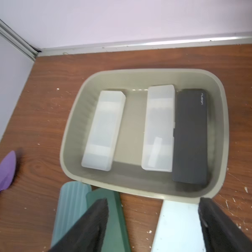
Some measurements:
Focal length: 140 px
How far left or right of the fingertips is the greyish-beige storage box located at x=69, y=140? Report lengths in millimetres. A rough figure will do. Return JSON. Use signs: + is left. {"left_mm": 190}
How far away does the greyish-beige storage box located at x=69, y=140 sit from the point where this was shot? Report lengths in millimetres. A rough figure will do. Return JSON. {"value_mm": 352}
